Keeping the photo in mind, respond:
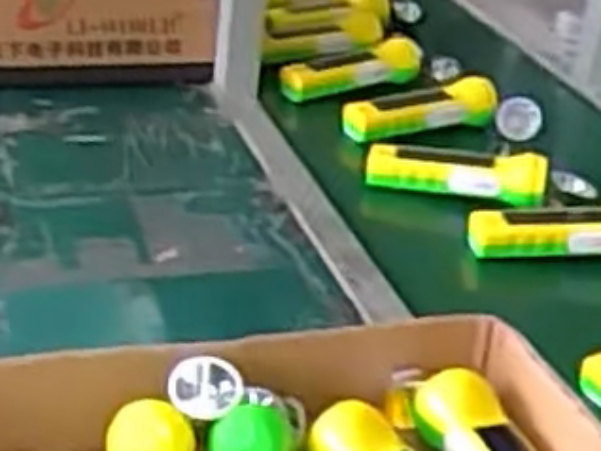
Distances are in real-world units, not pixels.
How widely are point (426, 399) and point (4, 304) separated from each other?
0.34 metres

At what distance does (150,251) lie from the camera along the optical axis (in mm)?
997

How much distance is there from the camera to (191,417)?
0.75 meters

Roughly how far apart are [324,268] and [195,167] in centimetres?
22.3

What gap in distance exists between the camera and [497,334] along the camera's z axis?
80.4 centimetres

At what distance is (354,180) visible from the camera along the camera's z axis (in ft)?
4.03

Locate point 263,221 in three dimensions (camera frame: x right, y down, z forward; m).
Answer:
(-0.032, -0.003, 1.071)

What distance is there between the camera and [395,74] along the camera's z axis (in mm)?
1346

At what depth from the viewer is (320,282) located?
0.99 meters

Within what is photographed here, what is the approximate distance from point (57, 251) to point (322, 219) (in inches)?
9.25

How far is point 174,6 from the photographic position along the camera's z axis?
126.0 centimetres

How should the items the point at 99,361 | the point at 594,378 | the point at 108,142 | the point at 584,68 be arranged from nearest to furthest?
1. the point at 99,361
2. the point at 594,378
3. the point at 108,142
4. the point at 584,68

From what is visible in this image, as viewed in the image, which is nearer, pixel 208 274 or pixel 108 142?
pixel 208 274

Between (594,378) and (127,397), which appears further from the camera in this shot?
(594,378)

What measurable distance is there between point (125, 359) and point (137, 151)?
0.47 metres

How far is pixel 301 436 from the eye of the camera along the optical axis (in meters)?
0.77

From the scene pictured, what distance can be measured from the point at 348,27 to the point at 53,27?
375 millimetres

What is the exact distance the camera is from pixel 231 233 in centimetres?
104.6

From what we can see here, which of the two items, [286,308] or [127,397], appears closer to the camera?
[127,397]

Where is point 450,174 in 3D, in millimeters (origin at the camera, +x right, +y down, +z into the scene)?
(137, -47, 1148)

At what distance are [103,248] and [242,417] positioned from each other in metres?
0.31

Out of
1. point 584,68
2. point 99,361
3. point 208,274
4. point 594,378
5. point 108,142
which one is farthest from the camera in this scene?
point 584,68

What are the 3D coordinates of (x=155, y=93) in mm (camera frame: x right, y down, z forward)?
(-150, -137, 1283)
